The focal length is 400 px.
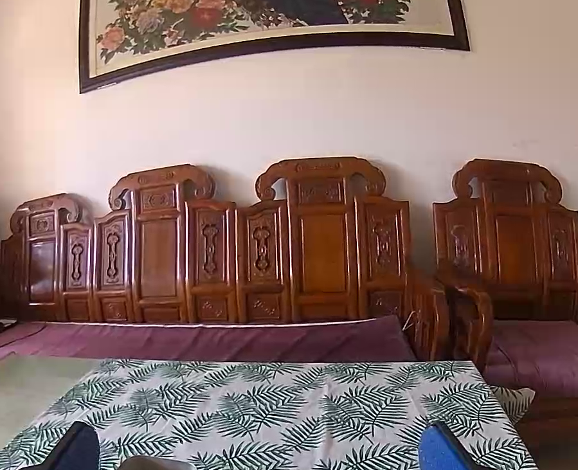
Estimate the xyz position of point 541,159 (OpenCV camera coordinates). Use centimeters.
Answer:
(109.9, -38.8, 146.7)

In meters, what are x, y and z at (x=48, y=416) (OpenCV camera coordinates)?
(-0.513, 0.365, 0.662)

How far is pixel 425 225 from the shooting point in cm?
157.2

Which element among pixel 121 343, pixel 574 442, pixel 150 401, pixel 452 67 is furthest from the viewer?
pixel 452 67

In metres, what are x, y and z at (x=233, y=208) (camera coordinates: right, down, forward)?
(-0.229, -0.112, 1.638)

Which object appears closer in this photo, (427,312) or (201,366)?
(201,366)

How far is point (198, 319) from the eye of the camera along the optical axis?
160.0cm

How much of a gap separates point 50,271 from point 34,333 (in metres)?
0.352

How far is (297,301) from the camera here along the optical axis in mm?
1550

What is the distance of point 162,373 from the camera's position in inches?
34.46

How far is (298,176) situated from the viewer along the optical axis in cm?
159.7

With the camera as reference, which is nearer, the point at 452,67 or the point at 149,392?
the point at 149,392

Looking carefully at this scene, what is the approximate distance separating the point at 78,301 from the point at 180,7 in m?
1.499

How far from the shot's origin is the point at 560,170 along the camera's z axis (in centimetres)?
145.2

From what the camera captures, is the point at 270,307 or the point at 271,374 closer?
the point at 271,374

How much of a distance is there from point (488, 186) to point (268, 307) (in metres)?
1.044

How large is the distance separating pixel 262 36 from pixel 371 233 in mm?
965

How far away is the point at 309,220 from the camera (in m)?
1.585

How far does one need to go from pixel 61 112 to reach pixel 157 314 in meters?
1.190

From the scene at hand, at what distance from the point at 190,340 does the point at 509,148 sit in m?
1.521

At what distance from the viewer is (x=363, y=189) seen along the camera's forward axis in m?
1.565

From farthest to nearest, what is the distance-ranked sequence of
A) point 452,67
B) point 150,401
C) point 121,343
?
point 452,67
point 121,343
point 150,401

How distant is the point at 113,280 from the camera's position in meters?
1.687
